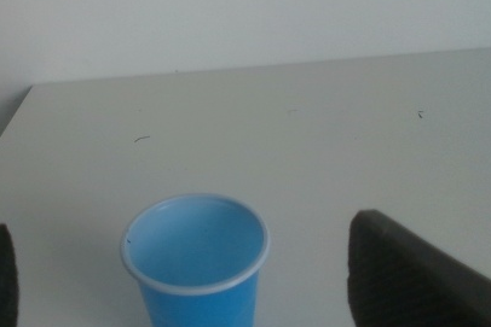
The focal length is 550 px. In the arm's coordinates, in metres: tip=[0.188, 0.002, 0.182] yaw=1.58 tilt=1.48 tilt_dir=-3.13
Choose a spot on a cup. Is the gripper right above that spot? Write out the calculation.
Cup: pixel (195, 264)
Where the gripper would land: below the image
Error right in the image ~ 0.005 m
Error up in the image ~ 0.163 m
Image right, in the arm's axes = (cos(yaw), sin(yaw)) = (cos(1.58), sin(1.58)) = (-0.009, 1.000)
Image up, in the arm's axes = (-sin(yaw), cos(yaw)) = (-1.000, -0.009)
Move = error right * image right + error up * image up = 0.005 * (-0.009, 1.000) + 0.163 * (-1.000, -0.009) = (-0.163, 0.004) m
Target = tip + move = (0.188, 0.002) + (-0.163, 0.004) = (0.025, 0.006) m
Length of the move = sqrt((-0.163)**2 + 0.004**2) = 0.163 m
Lined up (within 0.02 m)? 0.163 >= 0.02, so no
